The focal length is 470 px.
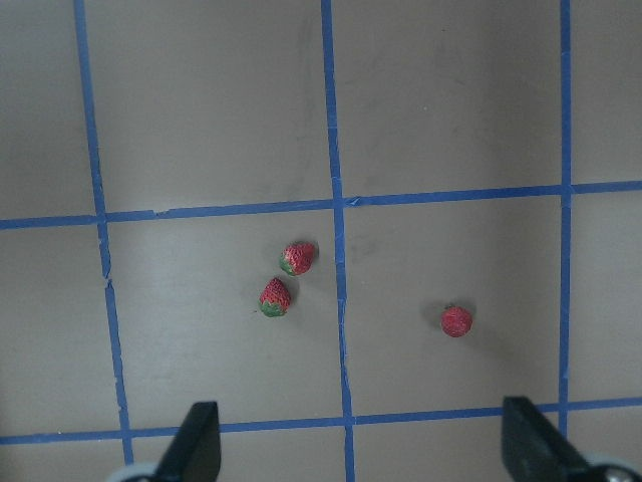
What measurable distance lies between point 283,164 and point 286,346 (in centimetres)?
19.3

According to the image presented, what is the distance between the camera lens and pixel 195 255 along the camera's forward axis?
1.590ft

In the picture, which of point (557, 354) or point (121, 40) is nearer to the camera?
point (121, 40)

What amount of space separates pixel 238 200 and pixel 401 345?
0.23 m

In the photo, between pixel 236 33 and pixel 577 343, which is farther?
pixel 577 343

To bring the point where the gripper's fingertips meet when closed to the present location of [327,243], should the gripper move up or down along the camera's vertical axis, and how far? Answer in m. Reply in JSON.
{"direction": "up", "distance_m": 0.057}

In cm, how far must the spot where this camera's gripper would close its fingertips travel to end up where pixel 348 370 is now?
35.2

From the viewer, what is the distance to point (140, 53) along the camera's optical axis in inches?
18.05

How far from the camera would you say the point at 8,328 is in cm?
48.9

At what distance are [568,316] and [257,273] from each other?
335mm

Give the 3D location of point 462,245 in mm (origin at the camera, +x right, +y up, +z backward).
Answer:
(147, -3, -487)

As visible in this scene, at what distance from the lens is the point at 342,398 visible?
19.92 inches

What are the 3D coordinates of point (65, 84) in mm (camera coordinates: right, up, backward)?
(-255, 156, -461)

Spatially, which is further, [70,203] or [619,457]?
[619,457]

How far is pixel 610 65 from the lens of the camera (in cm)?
46.6

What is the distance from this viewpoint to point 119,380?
1.633 ft

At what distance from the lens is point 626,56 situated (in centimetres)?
46.5

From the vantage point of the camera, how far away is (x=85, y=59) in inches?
18.05

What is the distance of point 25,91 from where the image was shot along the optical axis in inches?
18.14

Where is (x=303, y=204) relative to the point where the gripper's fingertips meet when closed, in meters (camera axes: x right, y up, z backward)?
(-0.032, 0.097, -0.319)

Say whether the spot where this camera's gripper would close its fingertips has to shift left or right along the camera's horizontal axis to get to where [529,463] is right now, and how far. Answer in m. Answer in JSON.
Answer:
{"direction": "right", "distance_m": 0.044}

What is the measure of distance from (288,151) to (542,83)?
0.867 ft

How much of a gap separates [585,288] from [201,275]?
0.41 metres

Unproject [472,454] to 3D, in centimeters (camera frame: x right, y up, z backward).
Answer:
(16.7, -23.5, -51.6)

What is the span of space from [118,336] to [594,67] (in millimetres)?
561
